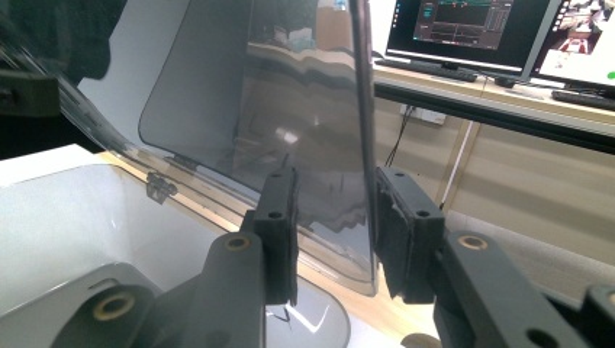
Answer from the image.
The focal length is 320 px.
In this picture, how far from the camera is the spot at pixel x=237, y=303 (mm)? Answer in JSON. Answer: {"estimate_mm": 53}
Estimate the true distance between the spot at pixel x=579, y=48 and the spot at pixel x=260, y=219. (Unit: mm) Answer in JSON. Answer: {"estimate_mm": 1569}
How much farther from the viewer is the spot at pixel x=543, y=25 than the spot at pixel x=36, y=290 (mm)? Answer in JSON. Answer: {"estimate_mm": 965}
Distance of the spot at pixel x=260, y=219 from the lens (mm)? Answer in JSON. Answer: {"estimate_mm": 75}
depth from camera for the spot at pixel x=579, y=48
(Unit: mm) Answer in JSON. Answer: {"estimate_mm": 1165}
